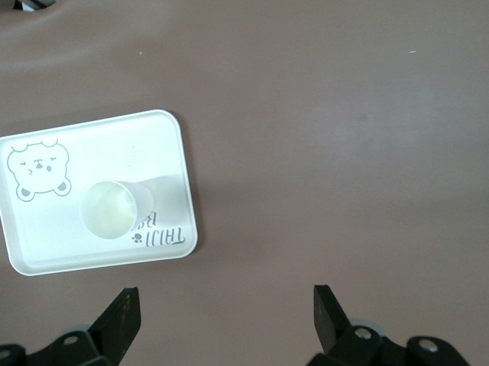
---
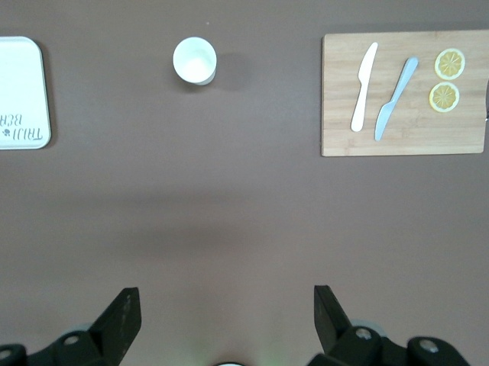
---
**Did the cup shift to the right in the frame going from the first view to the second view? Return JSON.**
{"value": "yes"}

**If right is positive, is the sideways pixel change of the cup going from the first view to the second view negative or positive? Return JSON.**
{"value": "positive"}

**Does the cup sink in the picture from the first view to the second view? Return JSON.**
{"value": "no"}

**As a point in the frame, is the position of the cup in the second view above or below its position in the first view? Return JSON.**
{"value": "above"}

